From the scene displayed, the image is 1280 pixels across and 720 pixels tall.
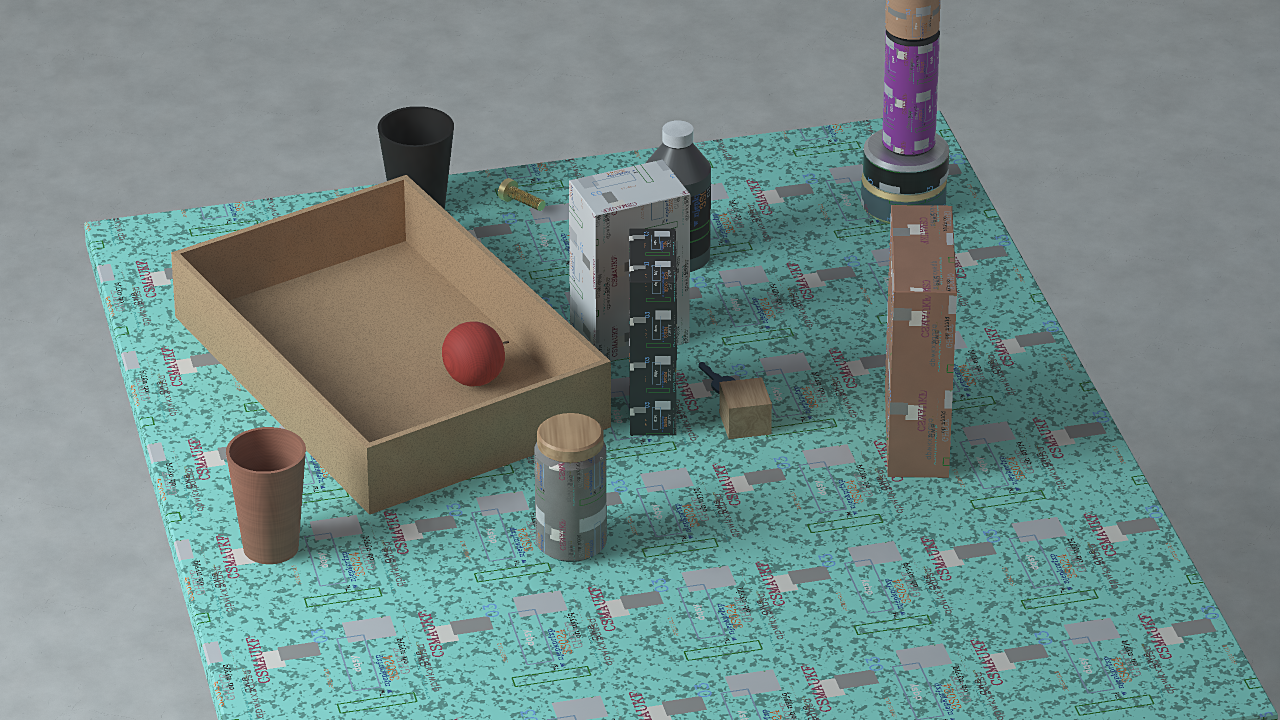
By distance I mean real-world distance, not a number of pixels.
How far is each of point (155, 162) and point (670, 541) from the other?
2041 millimetres

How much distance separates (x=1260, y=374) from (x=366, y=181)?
3.880 ft

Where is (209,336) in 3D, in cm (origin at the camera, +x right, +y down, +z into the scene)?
(-41.1, -2.2, 472.9)

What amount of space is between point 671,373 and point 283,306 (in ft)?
1.430

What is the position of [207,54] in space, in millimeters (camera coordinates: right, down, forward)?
(-577, -407, 6602)

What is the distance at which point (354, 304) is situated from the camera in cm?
480.3

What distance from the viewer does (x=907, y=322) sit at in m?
4.474

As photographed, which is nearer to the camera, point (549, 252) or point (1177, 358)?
point (549, 252)

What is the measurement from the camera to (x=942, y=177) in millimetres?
4909

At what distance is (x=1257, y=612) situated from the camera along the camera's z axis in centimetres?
559.9

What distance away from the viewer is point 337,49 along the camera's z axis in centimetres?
661.2

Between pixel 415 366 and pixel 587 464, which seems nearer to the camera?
pixel 587 464

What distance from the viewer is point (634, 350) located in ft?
15.000

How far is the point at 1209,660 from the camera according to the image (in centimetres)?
434.9

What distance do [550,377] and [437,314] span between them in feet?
0.505

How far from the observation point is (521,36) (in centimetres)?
664.0

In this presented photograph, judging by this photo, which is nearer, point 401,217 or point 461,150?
point 401,217
